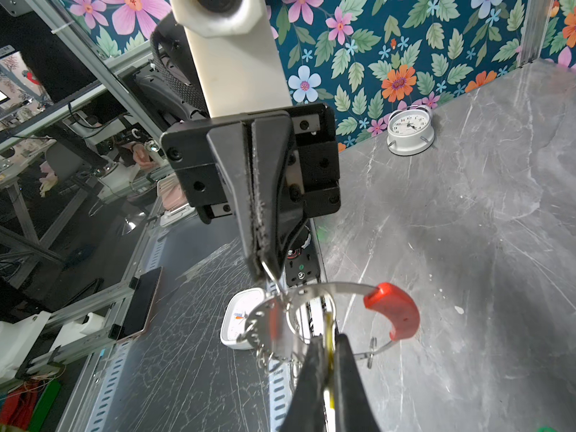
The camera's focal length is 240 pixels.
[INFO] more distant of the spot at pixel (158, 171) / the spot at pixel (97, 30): The spot at pixel (158, 171)
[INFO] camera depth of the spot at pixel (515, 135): 44.7cm
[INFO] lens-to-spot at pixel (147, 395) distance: 50.9cm
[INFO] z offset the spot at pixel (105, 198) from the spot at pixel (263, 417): 84.1cm
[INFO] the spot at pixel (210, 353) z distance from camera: 49.3cm
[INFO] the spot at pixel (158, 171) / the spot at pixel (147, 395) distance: 87.7cm
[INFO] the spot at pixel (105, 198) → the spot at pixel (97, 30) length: 82.6cm
